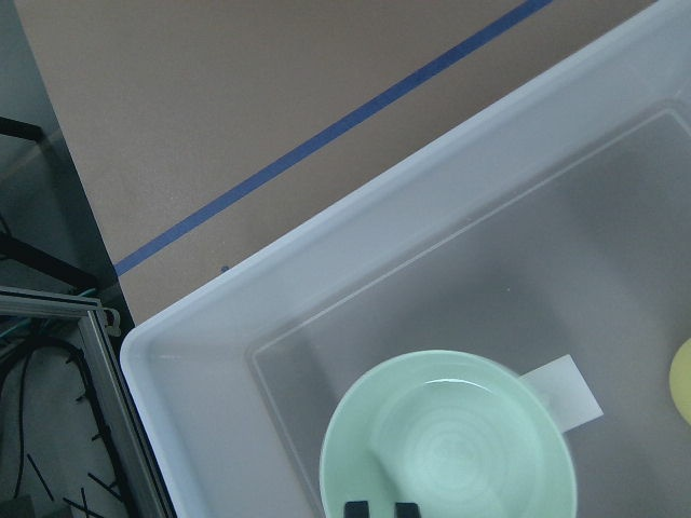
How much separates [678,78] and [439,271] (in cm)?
16.2

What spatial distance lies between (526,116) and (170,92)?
0.897ft

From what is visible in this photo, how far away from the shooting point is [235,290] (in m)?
0.240

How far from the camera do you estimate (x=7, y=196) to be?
1478 millimetres

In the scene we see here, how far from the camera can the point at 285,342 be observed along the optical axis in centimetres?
32.0

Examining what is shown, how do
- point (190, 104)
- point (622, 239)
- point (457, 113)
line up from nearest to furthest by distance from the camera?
point (622, 239)
point (457, 113)
point (190, 104)

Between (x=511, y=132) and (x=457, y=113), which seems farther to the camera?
(x=457, y=113)

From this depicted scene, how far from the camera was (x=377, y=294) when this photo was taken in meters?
0.308

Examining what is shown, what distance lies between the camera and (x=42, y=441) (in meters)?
1.168

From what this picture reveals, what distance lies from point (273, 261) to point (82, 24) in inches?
13.05

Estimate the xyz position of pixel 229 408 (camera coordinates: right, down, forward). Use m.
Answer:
(-0.066, 0.083, 0.284)

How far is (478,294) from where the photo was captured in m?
0.291

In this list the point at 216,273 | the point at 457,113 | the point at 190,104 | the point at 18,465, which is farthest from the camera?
the point at 18,465

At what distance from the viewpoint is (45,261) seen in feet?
4.009

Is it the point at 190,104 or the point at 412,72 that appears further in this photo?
the point at 190,104

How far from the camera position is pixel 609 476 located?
258 millimetres

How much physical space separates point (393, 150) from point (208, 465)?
212 mm

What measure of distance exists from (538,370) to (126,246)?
0.291 meters

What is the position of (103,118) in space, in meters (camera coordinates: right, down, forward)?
(-0.191, -0.113, 0.395)

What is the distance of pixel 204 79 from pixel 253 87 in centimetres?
4.2

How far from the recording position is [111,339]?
1254 millimetres

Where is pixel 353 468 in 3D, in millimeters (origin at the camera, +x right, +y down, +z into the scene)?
(4, 108, 262)

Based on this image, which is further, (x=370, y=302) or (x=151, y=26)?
(x=151, y=26)
